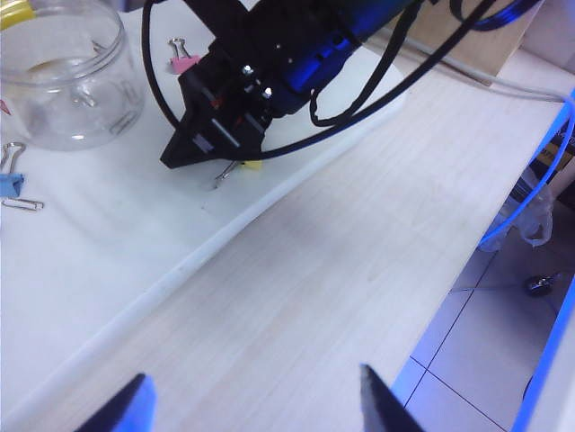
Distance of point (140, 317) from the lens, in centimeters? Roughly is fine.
26cm

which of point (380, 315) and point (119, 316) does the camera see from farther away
Point (380, 315)

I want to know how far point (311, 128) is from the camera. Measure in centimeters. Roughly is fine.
35cm

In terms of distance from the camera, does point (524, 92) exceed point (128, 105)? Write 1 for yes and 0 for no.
1

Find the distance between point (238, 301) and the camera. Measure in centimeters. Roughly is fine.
32cm

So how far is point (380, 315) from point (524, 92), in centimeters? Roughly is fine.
37cm

